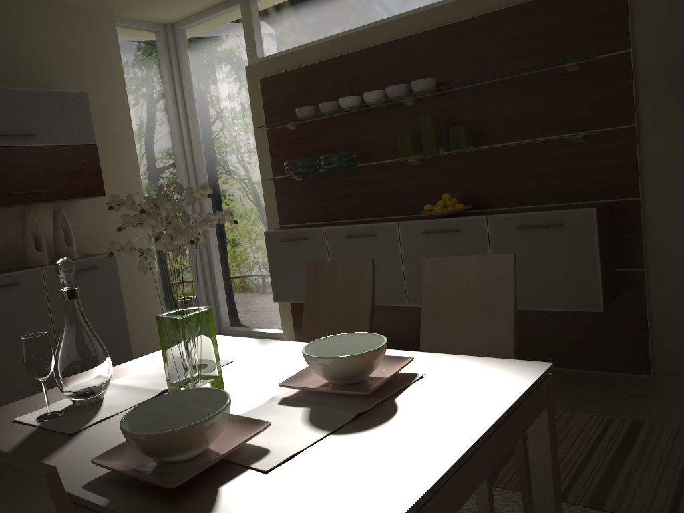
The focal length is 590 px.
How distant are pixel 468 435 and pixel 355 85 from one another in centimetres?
349

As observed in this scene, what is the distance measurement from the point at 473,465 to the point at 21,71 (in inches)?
178

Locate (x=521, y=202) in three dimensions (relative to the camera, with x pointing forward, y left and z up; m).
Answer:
(3.73, -1.13, 0.34)

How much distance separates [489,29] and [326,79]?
4.25ft

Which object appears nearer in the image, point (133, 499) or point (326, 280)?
point (133, 499)

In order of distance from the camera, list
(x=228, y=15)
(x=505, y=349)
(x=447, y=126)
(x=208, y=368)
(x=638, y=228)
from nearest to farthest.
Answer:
(x=208, y=368)
(x=505, y=349)
(x=638, y=228)
(x=447, y=126)
(x=228, y=15)

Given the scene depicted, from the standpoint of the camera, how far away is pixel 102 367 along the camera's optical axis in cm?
169

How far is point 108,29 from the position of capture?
496 cm

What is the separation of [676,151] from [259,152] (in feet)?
10.3

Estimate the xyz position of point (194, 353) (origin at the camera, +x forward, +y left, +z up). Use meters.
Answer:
(1.58, 0.39, -0.26)

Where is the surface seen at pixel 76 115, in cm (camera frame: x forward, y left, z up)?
(436, 195, 103)

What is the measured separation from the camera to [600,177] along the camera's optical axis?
11.2 ft

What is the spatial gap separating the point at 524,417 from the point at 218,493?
74 centimetres

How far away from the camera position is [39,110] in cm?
414

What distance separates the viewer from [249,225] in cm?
542

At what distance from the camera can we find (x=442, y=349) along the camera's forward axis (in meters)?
2.16

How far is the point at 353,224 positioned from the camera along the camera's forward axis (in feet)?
13.8

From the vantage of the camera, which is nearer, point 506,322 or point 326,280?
point 506,322

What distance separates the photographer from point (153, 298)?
524 cm

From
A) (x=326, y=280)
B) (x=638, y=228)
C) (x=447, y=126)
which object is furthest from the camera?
(x=447, y=126)

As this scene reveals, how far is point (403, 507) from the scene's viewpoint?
98 centimetres

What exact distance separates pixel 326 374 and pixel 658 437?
199cm

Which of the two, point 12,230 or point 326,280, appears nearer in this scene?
point 326,280
